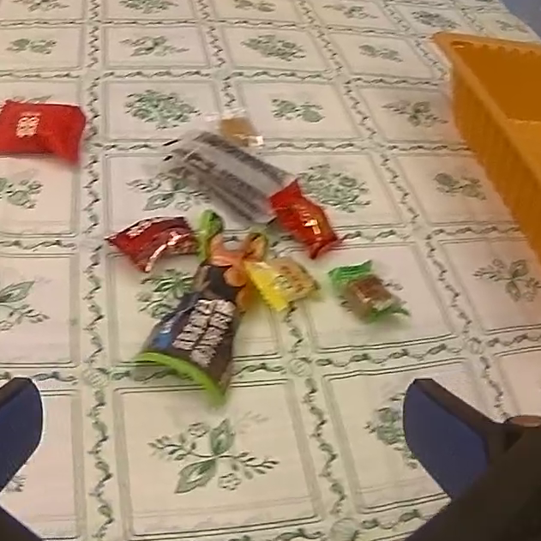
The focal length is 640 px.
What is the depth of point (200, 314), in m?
0.304
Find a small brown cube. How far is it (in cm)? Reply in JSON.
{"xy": [237, 130], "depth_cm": 43.2}
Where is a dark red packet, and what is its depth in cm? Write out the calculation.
Location: (152, 242)
Endpoints: (122, 255), (192, 227)
Span in pixels = √((192 - 122)² + (255 - 227)²) = 75 px
Physical span ≈ 4.1 cm
Depth = focal length × physical span / span in pixels = 640 × 4.1 / 75 = 35.0 cm
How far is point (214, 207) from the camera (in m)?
0.388
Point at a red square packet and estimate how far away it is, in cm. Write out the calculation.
Location: (33, 128)
Endpoints: (31, 156), (37, 102)
Span in pixels = √((37 - 31)² + (156 - 102)²) = 54 px
Physical span ≈ 3.5 cm
Depth = focal length × physical span / span in pixels = 640 × 3.5 / 54 = 41.5 cm
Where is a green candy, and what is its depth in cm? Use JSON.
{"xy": [369, 294], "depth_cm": 33.3}
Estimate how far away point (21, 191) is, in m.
0.376
